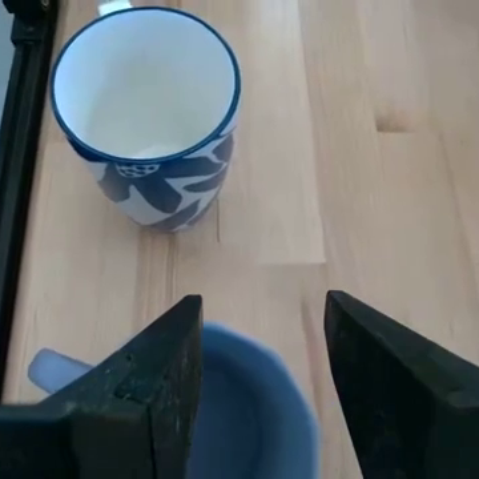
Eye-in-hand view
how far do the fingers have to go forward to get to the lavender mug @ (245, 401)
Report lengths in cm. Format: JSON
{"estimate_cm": 9.7}

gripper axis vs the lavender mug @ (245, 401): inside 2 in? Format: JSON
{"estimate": false}

